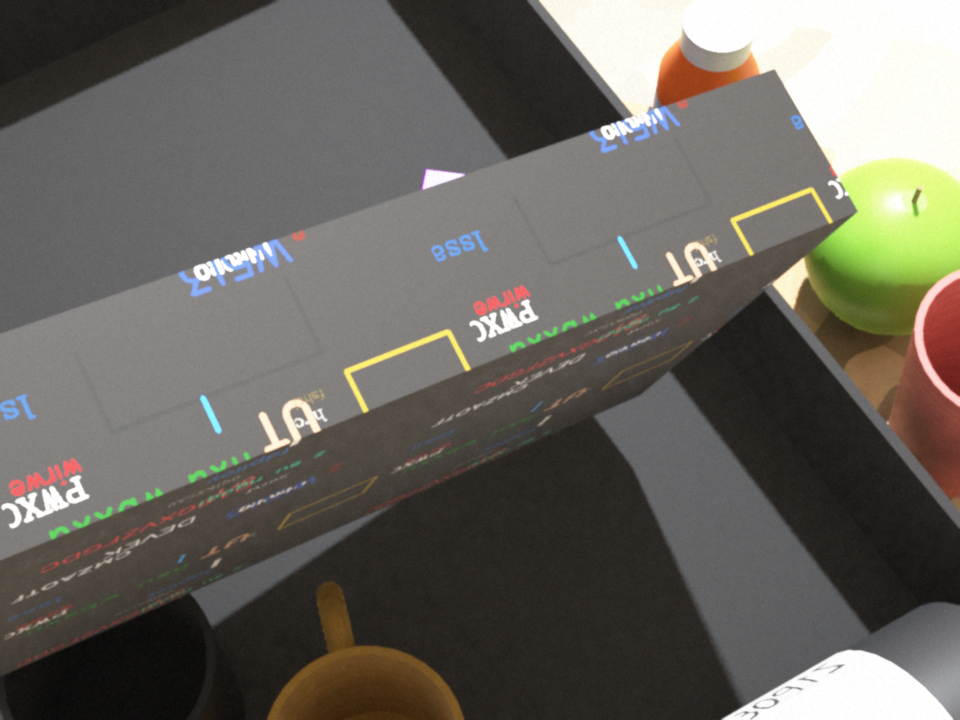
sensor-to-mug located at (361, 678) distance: 0.570 m
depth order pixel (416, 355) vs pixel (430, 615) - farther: pixel (430, 615)
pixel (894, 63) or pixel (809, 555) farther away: pixel (894, 63)
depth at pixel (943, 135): 0.748 m
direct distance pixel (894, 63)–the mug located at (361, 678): 0.411 m
